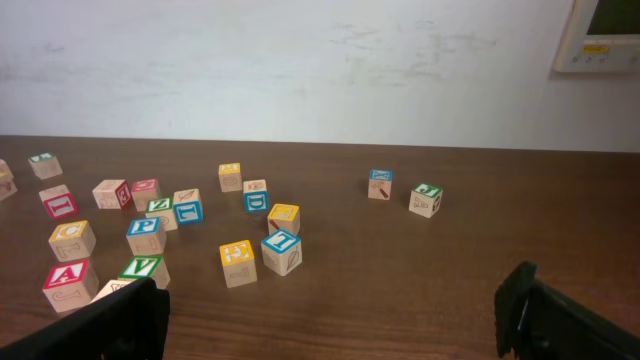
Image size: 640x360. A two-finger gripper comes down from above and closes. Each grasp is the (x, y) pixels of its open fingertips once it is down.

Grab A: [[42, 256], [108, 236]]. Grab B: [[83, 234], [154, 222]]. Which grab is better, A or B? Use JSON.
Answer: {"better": "A", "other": "finger_hits_object"}

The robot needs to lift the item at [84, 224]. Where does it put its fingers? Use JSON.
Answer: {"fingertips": [[49, 252], [102, 243]]}

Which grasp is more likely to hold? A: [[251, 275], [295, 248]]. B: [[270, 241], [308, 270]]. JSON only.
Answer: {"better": "B", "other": "blocked"}

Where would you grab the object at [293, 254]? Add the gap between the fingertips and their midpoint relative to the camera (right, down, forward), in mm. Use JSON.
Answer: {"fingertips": [[267, 273], [304, 252]], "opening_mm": 48, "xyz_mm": [-32, 88, 344]}

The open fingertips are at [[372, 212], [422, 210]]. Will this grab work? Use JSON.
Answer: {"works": false, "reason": "finger_hits_object"}

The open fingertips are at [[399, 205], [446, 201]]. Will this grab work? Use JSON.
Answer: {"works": true}

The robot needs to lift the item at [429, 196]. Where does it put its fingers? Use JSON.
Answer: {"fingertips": [[402, 200], [447, 209]]}

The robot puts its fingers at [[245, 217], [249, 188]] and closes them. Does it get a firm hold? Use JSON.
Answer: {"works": true}

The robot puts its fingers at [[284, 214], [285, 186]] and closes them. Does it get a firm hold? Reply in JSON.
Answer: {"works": false, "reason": "misses"}

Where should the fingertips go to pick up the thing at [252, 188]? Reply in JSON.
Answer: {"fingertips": [[238, 203], [276, 199]]}

